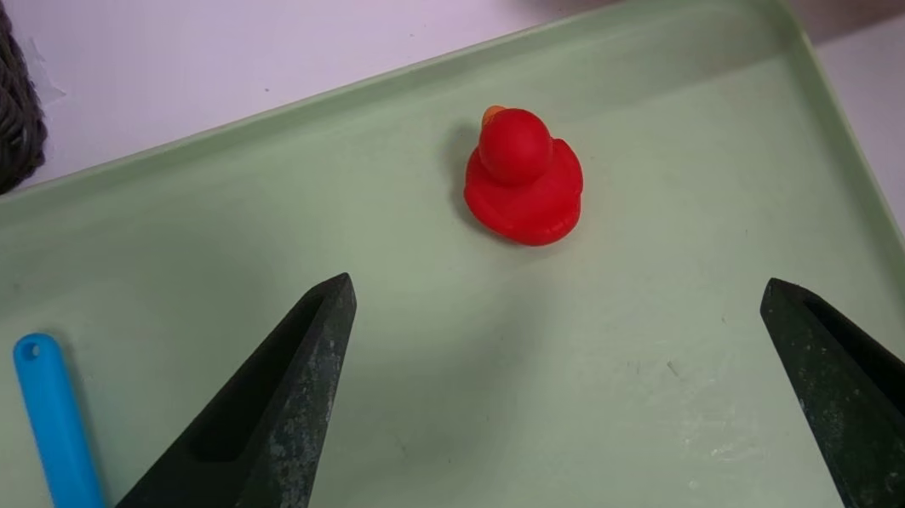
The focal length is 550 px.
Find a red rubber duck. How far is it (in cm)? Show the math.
Location: (522, 179)
Edge pixels: (508, 237), (544, 125)
Size in the image = √((544 − 508)² + (237 − 125)²) = 118 px
Actual size ≈ 4.3 cm
Depth = focal length × actual size ÷ size in the image = 550 × 4.3 ÷ 118 = 20.0 cm
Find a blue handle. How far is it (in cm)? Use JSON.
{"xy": [37, 354], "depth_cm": 19.7}
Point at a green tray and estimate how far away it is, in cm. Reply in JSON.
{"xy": [571, 456], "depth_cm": 21.7}
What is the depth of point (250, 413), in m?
0.082
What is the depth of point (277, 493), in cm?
7.9
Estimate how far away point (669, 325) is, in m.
0.227
